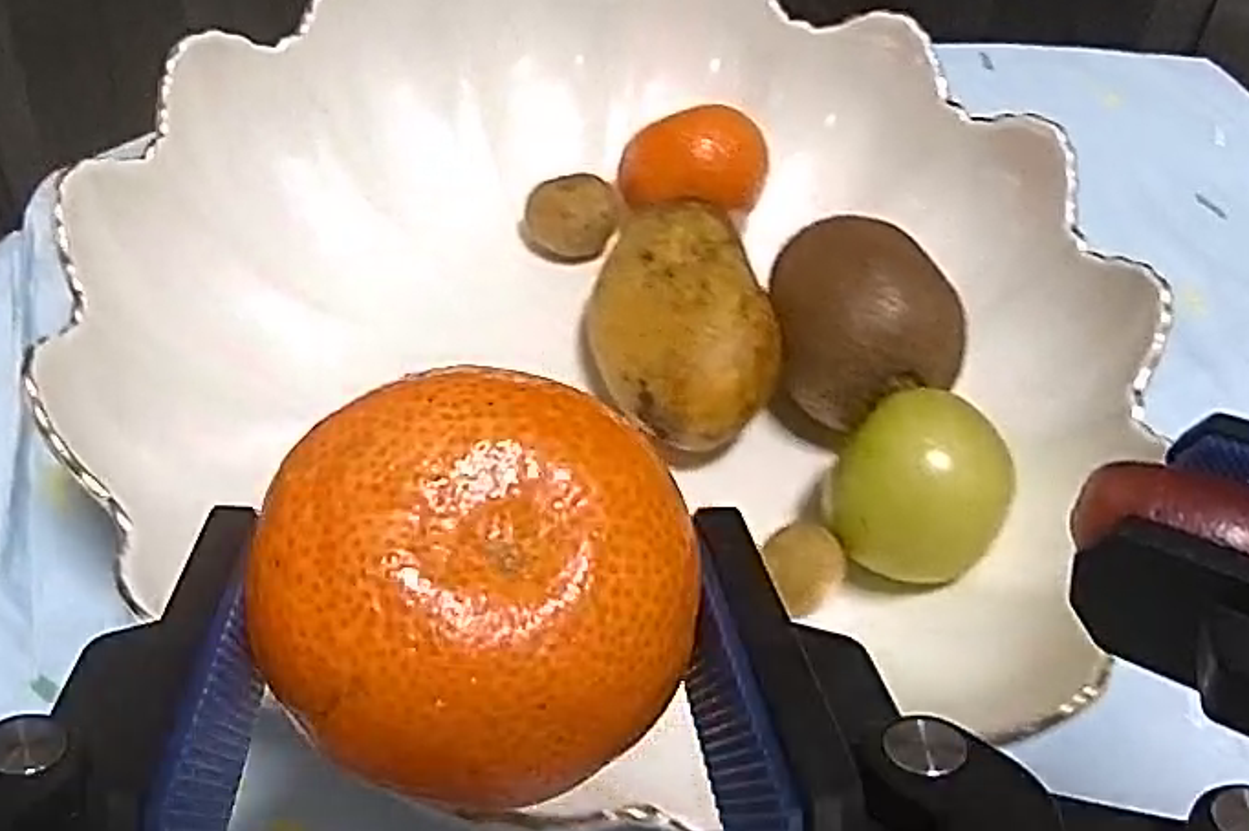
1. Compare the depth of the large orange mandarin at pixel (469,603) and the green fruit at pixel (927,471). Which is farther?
the green fruit
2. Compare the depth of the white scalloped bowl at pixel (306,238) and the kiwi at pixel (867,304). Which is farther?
the white scalloped bowl
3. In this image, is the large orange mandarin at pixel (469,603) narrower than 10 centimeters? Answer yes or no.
yes
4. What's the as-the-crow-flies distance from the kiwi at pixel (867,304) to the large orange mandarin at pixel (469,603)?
20.8 centimeters
